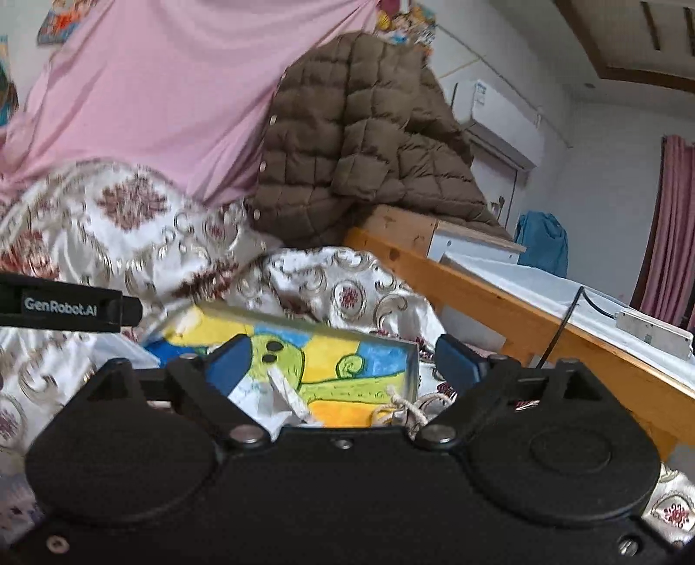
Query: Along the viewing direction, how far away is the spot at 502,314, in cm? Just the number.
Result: 50.5
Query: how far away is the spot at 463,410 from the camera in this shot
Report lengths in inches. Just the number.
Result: 2.7
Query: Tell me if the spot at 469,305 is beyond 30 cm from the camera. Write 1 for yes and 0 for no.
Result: 1
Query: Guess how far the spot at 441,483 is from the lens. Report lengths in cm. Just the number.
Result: 4.5
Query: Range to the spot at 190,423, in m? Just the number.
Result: 0.056
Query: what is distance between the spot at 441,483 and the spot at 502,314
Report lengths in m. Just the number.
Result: 0.521
